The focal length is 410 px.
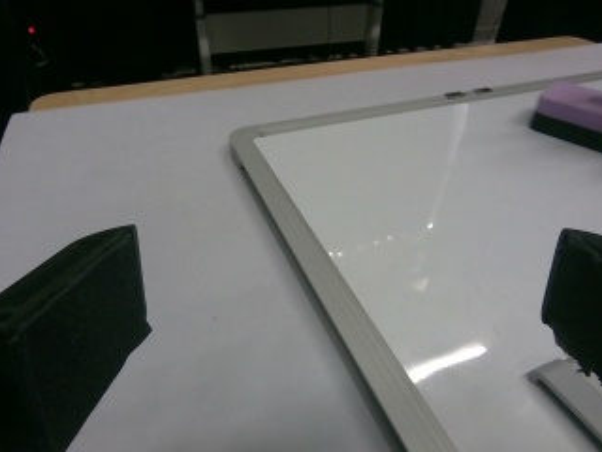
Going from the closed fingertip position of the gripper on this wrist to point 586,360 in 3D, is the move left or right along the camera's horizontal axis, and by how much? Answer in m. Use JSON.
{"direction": "right", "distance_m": 0.044}

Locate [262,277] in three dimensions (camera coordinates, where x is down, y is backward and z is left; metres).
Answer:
(0.027, -0.215, 0.020)

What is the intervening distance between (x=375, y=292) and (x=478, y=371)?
0.057 m

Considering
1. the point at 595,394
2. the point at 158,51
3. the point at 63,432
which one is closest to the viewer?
the point at 63,432

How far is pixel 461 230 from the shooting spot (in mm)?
238

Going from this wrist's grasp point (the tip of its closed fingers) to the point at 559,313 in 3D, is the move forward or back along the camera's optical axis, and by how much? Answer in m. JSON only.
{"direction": "back", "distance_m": 0.030}

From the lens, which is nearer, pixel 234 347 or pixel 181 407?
pixel 181 407

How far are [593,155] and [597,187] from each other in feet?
0.157

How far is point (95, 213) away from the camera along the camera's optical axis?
0.254 metres

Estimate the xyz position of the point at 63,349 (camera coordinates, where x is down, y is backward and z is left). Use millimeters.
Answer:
(19, -64, 37)

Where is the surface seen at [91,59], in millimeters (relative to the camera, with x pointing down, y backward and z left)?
(-678, -1660, 853)

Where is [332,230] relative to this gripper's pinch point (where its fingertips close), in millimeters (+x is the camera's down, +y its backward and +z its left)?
(-5, -123, -7)

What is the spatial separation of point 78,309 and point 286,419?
0.113 meters

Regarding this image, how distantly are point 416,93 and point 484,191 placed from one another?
0.171m

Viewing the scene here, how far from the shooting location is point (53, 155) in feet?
1.008

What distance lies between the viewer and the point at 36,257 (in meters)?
0.225

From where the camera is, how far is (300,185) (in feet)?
0.884

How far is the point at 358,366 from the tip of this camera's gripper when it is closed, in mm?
73

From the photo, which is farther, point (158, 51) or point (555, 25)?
point (158, 51)

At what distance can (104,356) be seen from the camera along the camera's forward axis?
0.075 metres

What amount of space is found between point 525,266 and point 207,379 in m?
0.171

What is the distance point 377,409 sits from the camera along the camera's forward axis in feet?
0.526

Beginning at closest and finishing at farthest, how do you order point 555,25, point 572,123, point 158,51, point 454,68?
point 572,123 < point 454,68 < point 555,25 < point 158,51

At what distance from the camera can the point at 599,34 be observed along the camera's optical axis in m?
0.984

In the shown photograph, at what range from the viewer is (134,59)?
1684 millimetres

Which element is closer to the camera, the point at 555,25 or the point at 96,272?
the point at 96,272

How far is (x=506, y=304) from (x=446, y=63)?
35.9 centimetres
